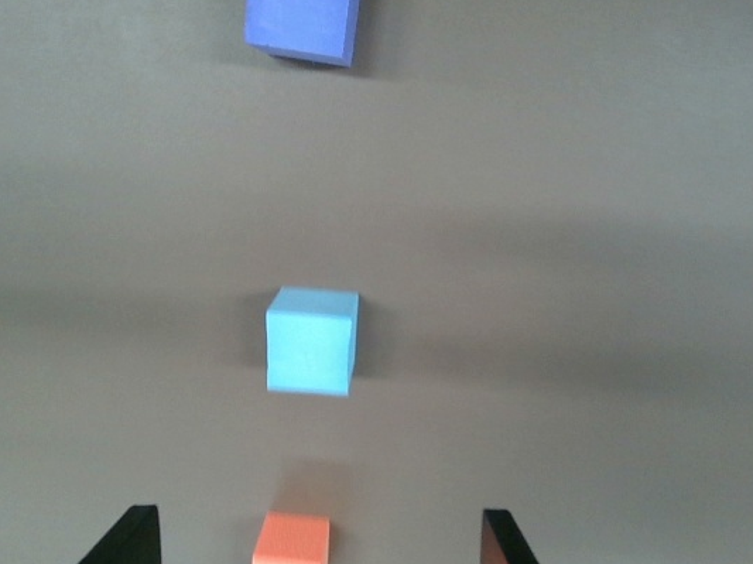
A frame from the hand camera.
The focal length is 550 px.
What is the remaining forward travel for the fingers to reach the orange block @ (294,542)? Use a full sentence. Along the gripper's pointing direction, the orange block @ (294,542) lies ahead of the fingertips by 30.5cm.
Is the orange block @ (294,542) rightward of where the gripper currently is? No.
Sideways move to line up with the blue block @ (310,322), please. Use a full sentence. The off-center distance of the blue block @ (310,322) from the gripper centerline is 2.3cm left.
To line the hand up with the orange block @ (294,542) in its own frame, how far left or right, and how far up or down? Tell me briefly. Move the gripper 4.7cm left and 17.3cm down.
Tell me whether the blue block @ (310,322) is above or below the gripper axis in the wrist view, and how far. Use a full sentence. Relative to where the jaws point in the wrist view, the blue block @ (310,322) is 3.4cm up.
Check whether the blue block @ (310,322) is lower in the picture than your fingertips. No.
